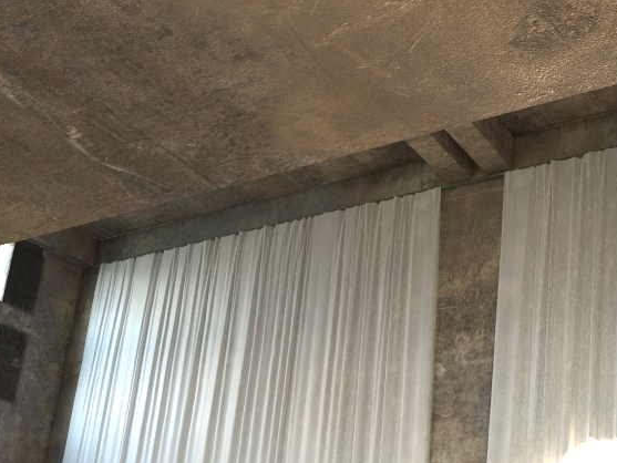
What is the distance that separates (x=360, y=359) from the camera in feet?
48.3

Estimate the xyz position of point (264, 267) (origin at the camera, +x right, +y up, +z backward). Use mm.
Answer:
(-752, -625, -16847)

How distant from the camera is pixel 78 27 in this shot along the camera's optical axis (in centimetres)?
472

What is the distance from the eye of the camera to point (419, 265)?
1489 centimetres

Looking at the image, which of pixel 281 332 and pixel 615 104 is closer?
pixel 615 104

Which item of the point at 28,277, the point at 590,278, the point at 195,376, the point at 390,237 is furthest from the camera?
the point at 28,277

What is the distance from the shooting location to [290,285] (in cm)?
1630

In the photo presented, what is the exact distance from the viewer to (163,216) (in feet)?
62.3

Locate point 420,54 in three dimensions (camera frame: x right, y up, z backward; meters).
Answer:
(0.51, 0.79, -4.55)

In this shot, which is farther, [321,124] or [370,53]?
[321,124]

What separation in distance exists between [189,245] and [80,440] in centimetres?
410

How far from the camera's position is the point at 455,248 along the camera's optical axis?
14821 millimetres

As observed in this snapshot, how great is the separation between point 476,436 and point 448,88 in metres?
9.29

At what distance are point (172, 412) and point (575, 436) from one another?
7.39 m

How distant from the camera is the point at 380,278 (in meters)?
15.3

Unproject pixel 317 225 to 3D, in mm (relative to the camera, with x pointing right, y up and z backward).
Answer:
(155, 90, -16546)

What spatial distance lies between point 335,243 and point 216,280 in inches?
101

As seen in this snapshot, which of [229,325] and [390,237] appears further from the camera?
[229,325]

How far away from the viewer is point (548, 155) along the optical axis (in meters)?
14.5

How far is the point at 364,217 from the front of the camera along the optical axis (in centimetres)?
1600

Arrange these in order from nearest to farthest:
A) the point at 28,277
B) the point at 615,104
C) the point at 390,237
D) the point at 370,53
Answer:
the point at 370,53 < the point at 615,104 < the point at 390,237 < the point at 28,277

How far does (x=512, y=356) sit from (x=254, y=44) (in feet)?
31.0

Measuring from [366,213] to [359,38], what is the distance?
11.5m
